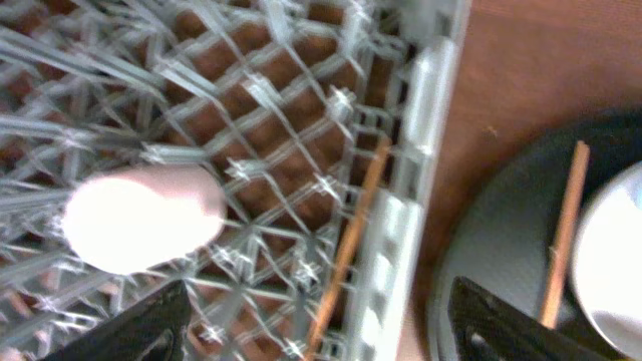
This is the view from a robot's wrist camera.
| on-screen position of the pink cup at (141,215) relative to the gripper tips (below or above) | Above. |
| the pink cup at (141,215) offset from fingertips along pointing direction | 85mm. |
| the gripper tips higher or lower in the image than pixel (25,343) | Higher. |
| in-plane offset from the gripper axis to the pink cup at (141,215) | Left: 103mm, down: 26mm. |
